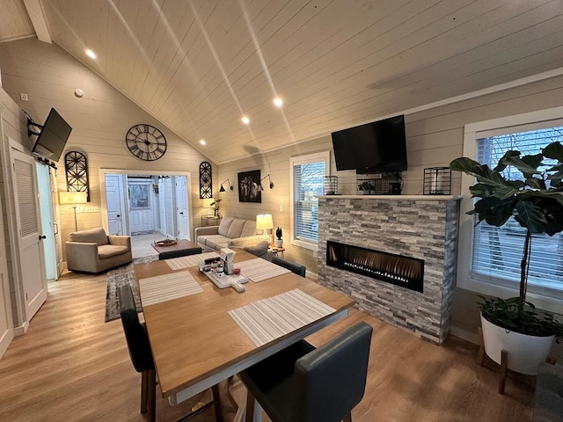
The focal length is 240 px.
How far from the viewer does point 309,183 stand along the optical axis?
13.4 feet

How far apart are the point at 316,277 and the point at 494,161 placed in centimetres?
280

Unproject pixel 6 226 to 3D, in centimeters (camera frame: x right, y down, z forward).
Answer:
(-286, 16, 249)

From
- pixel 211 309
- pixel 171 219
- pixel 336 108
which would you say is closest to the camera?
pixel 211 309

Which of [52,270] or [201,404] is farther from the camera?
[52,270]

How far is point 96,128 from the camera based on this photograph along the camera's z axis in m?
5.05

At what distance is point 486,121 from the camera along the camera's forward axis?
2148 millimetres

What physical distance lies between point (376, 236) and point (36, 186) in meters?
4.59

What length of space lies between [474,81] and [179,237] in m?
7.32

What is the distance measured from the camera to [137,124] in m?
5.48

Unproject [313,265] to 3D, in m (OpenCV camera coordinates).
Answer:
(0.55, 0.92, 4.09)

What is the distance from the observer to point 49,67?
448cm

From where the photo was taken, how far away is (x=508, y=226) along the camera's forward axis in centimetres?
219

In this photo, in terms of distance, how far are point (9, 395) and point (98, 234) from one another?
11.7 ft

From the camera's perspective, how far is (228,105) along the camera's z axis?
3.87 m

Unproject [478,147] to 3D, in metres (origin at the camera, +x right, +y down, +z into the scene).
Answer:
(1.84, -0.60, 2.25)

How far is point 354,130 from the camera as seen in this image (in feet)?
9.66

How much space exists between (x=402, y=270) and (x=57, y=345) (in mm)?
3665

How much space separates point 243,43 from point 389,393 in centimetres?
349

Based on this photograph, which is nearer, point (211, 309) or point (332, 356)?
point (332, 356)

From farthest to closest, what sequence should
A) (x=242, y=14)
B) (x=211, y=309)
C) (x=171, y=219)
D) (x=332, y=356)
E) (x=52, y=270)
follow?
(x=171, y=219)
(x=52, y=270)
(x=242, y=14)
(x=211, y=309)
(x=332, y=356)

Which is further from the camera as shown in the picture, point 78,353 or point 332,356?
point 78,353

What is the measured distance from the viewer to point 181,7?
96.7 inches
